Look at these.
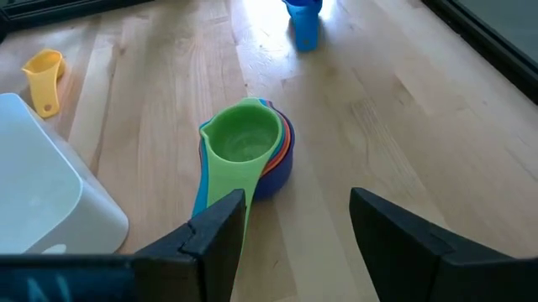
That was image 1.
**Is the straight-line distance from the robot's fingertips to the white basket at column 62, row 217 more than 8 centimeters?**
yes

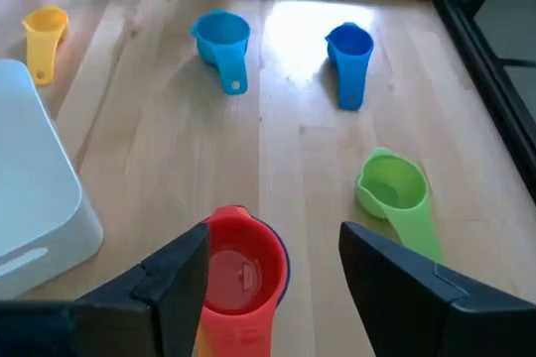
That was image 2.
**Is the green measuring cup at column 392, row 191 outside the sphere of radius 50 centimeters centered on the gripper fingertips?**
no

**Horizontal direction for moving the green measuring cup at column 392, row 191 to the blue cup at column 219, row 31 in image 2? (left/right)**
left

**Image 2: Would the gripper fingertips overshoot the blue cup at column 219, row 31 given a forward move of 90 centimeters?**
yes

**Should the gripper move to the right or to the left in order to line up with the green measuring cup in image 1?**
left

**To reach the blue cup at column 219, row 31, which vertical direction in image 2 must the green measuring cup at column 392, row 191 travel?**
up

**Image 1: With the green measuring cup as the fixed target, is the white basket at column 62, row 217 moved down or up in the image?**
up

